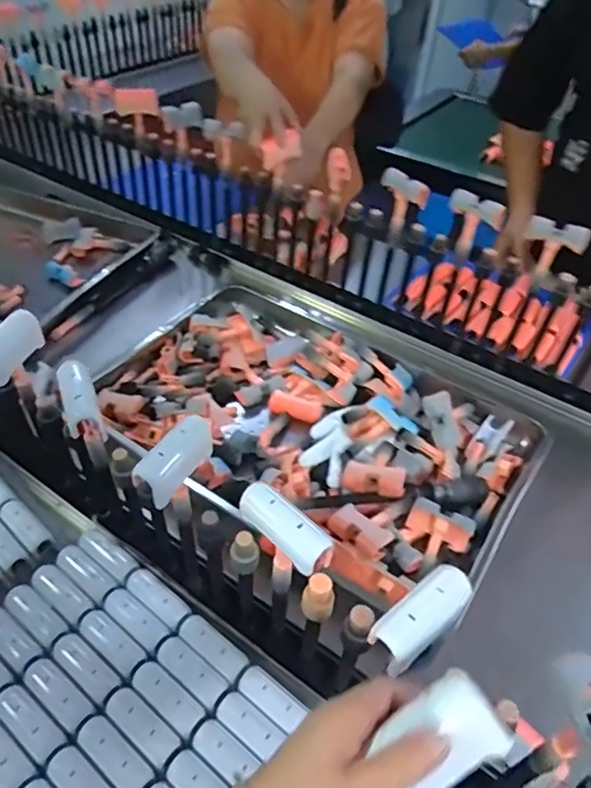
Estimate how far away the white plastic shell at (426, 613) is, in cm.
37.5
